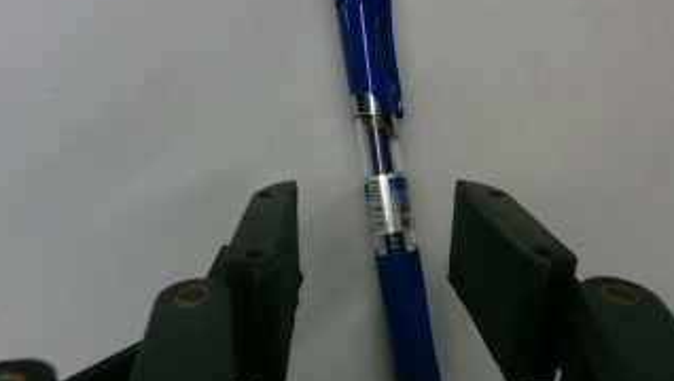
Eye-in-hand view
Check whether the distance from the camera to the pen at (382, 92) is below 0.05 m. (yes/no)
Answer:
No.
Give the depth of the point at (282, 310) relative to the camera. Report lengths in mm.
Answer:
77 mm.
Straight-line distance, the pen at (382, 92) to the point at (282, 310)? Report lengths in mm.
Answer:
Somewhere around 70 mm.
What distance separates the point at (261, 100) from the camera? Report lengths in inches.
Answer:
Approximately 5.3 in.
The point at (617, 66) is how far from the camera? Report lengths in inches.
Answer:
The depth is 5.3 in.
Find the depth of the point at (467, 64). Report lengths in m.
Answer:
0.135 m or so.
